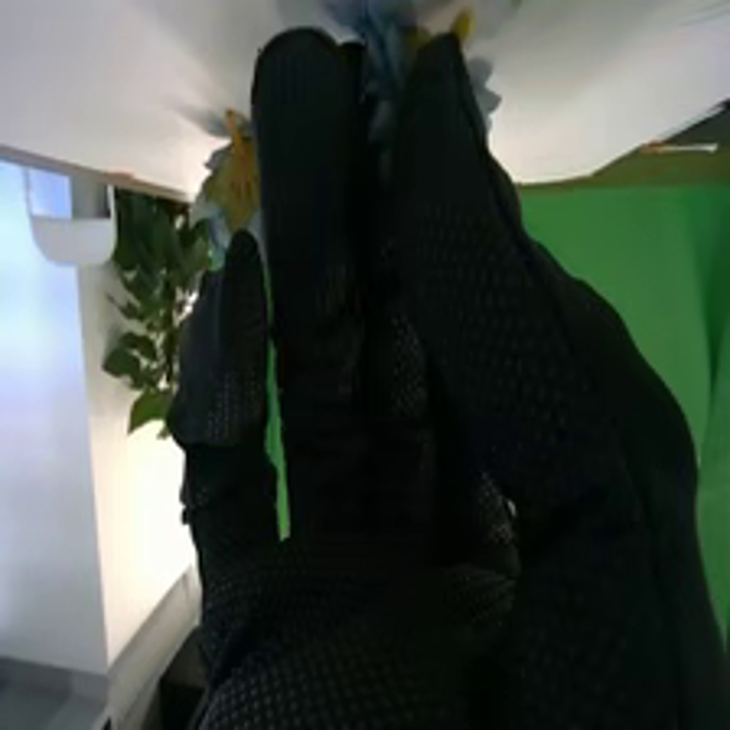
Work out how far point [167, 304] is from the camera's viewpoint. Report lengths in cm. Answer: Roughly 264.5 cm from the viewpoint.
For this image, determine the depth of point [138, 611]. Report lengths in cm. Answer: Somewhere near 291.8 cm.
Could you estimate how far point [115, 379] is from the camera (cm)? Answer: About 257.3 cm from the camera.
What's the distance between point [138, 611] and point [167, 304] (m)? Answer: It's about 1.435 m.
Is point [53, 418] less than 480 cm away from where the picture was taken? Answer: yes
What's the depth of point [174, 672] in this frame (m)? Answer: Roughly 3.194 m.
